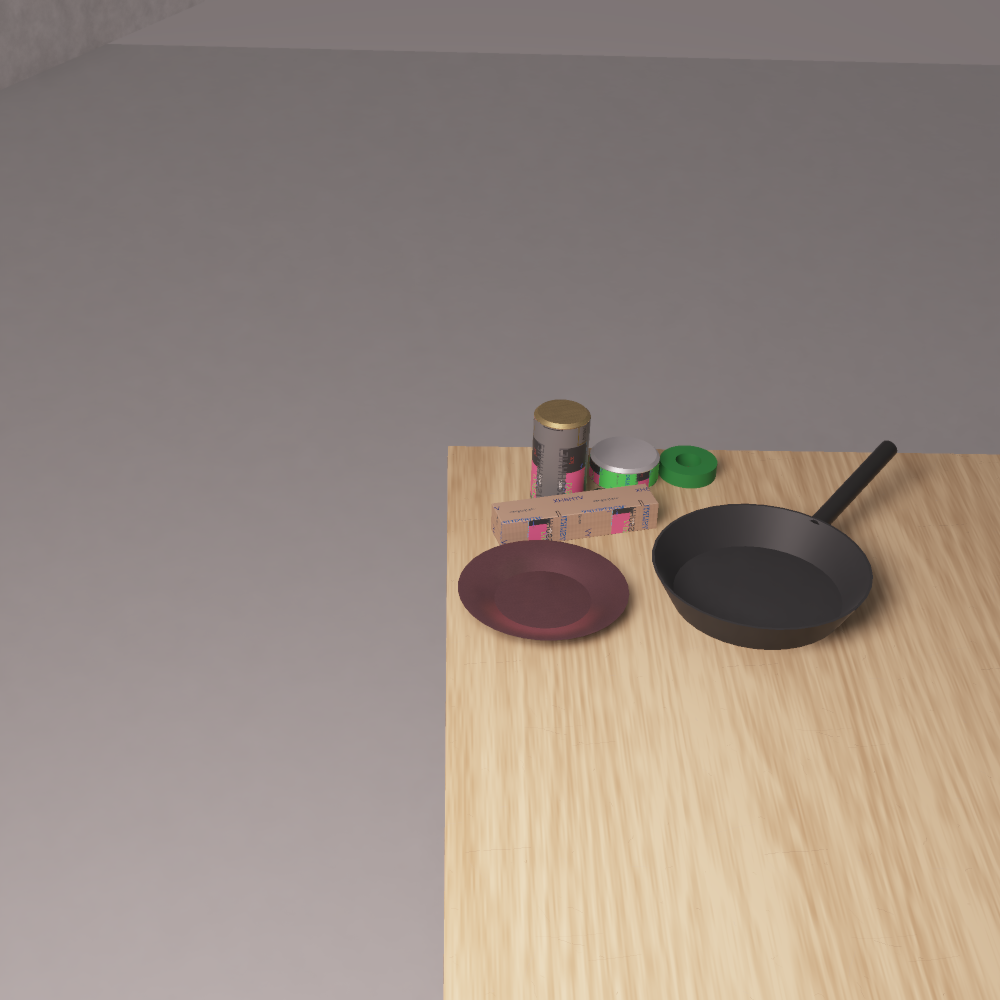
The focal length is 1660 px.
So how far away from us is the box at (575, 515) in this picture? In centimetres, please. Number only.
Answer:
190
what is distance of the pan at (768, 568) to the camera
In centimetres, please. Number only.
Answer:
188
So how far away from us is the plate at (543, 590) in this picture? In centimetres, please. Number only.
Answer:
183
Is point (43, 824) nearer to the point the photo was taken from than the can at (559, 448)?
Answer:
no
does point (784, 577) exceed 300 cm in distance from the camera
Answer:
no
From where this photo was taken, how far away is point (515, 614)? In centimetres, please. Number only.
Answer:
179
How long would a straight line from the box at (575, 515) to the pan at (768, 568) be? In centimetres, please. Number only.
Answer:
23
